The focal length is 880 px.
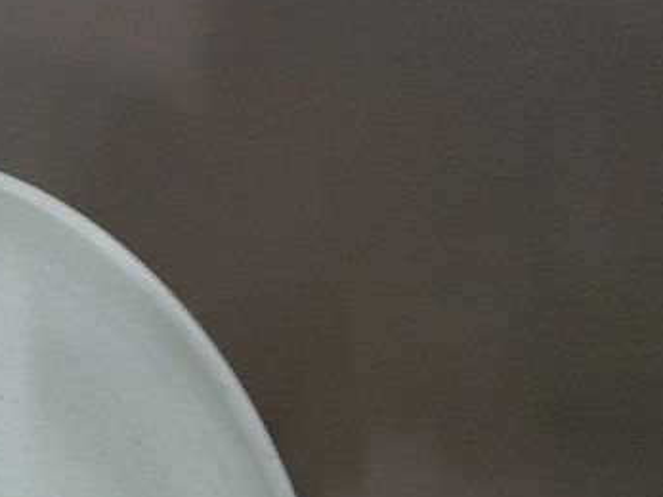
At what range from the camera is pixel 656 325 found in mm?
198

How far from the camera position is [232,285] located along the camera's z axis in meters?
0.228

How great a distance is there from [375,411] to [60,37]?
132 millimetres

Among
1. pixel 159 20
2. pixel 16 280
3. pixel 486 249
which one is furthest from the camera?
pixel 159 20

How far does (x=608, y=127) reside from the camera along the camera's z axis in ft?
0.649

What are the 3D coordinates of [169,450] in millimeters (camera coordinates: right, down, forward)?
(-34, 42, 182)

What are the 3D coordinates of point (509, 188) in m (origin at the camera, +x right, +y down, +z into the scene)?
(0.040, -0.014, 0.205)

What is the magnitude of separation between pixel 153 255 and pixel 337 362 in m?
0.057

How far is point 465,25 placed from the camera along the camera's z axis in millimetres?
205

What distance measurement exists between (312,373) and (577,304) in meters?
0.065

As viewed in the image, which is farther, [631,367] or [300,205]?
[300,205]

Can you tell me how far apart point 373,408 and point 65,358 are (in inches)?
3.00

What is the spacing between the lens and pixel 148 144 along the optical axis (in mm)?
233

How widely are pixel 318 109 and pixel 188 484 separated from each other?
0.094 metres

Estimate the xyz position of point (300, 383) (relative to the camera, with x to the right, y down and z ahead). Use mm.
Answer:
(-8, 34, 224)

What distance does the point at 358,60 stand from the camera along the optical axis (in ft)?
0.701

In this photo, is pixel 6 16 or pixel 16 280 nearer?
pixel 16 280

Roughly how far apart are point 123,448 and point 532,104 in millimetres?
117

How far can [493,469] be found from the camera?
0.692 ft

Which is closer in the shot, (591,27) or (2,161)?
(591,27)

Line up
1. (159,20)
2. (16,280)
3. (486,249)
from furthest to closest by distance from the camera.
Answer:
(159,20) > (486,249) > (16,280)

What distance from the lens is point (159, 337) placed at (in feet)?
0.604

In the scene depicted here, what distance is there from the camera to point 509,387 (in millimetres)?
208
